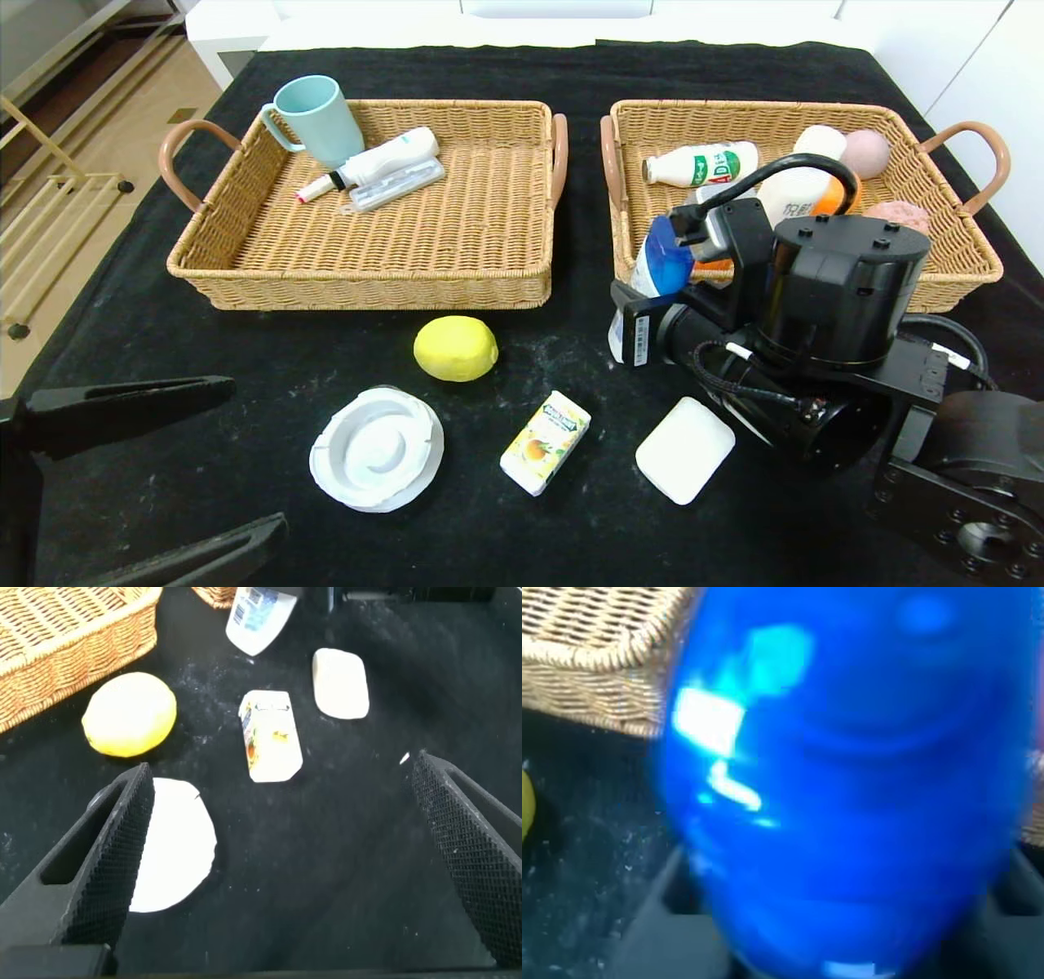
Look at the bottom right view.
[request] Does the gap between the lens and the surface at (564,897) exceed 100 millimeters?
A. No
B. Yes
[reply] B. Yes
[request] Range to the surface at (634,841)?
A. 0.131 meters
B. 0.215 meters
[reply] B. 0.215 meters
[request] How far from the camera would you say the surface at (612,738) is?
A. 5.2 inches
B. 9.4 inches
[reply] B. 9.4 inches
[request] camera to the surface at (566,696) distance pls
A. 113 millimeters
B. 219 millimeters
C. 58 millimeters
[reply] B. 219 millimeters
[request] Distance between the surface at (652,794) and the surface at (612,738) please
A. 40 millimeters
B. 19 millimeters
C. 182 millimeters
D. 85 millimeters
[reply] A. 40 millimeters
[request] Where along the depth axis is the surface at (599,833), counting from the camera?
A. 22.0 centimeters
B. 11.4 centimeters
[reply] A. 22.0 centimeters
